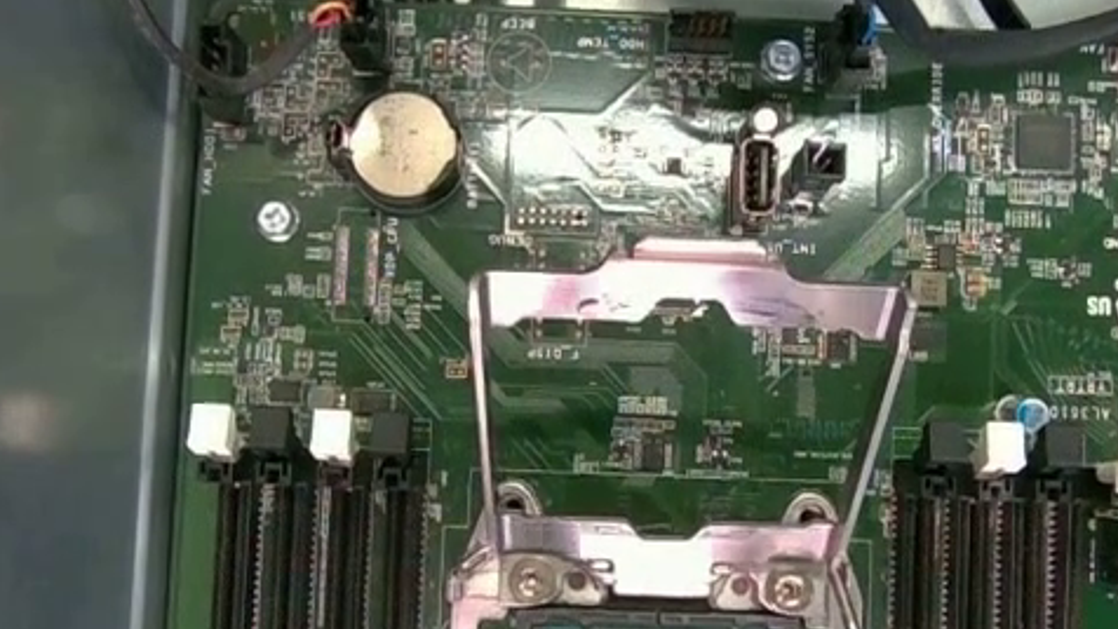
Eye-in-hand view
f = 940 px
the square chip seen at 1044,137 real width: 1.2 cm
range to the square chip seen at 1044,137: 17.9 cm
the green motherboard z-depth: 17.9 cm
